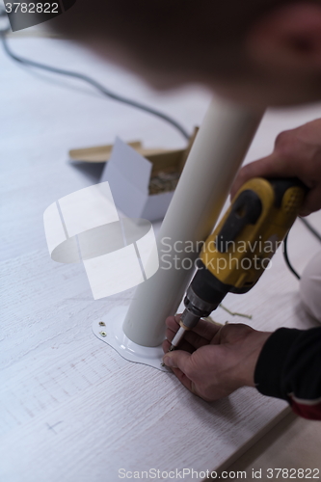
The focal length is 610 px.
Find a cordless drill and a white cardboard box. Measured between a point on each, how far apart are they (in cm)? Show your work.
Cordless drill: pixel (241, 245), depth ≈ 65.2 cm
White cardboard box: pixel (133, 184), depth ≈ 95.1 cm
Difference across the image ≈ 15.8 cm
Depth difference = 95.1 - 65.2 = 29.9 cm
Distance = √(difference across the image² + depth difference²) = √(15.8² + 29.9²) = 33.8 cm
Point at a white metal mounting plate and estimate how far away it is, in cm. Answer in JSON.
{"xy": [123, 342], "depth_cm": 80.1}
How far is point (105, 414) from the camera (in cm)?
72.5
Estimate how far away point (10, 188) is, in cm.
97.0
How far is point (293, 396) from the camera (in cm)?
64.1
